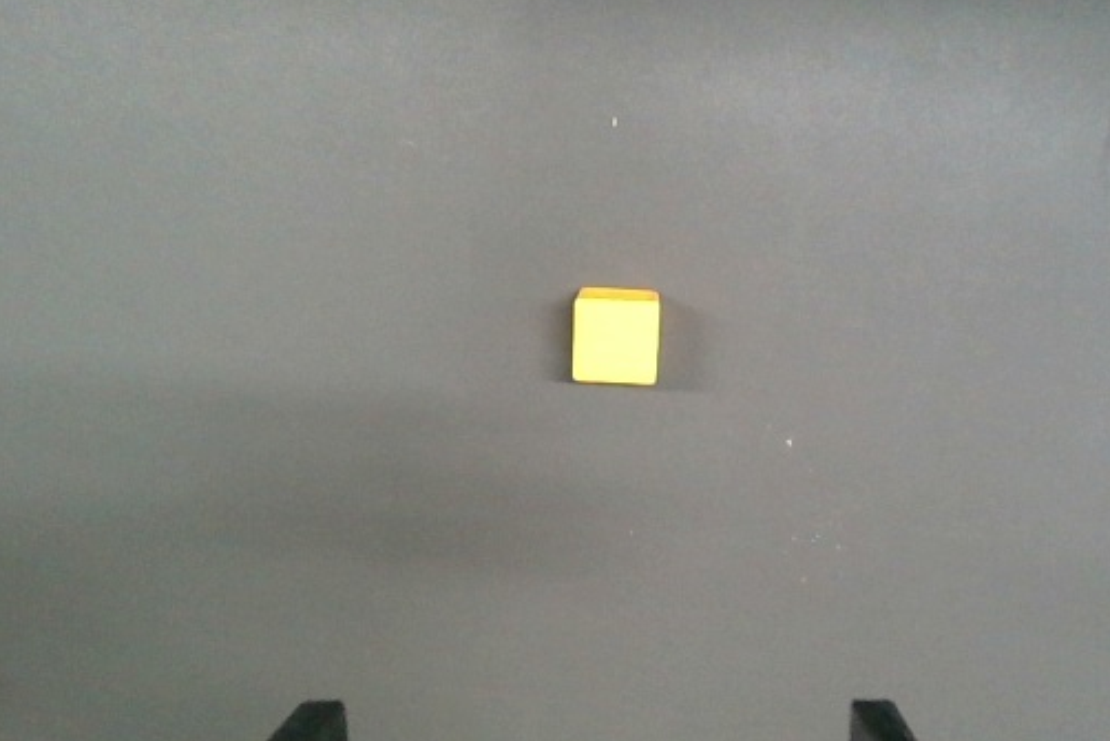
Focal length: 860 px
teleop here, will the small yellow plastic-looking cube fit between the pads at 0.08 metres open? Return a boolean.
Answer:
True
what is distance of the small yellow plastic-looking cube to the camera
Answer:
About 0.504 metres
